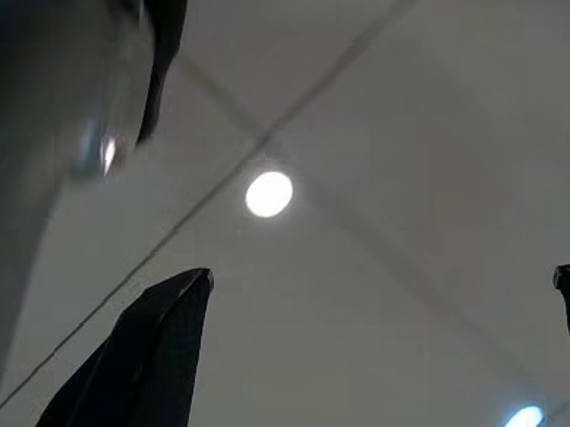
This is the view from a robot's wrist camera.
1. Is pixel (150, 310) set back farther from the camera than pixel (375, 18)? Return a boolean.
False
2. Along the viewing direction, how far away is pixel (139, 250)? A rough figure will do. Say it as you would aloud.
Six hundred fifty-three millimetres
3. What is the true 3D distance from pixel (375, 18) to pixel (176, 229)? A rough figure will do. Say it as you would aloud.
Three hundred four millimetres
